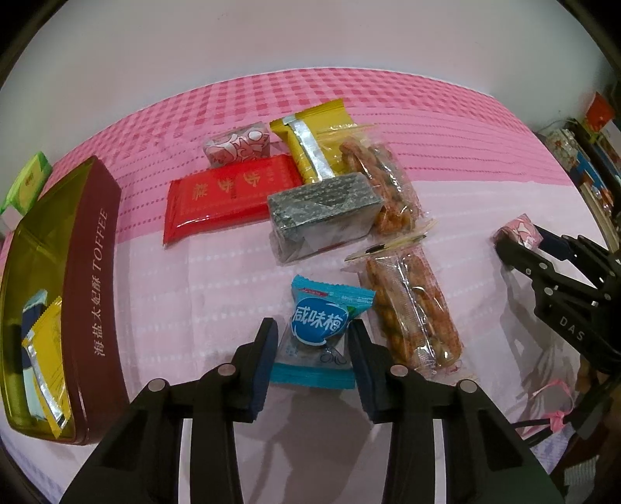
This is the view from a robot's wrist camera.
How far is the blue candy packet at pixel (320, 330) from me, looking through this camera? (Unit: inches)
3.9

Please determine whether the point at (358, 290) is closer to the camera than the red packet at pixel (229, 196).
Yes.

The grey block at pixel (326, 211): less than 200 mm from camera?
Yes.

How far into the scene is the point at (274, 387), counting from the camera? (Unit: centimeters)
11.0

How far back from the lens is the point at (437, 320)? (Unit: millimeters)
107

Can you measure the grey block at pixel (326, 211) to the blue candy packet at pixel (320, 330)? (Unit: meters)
0.057

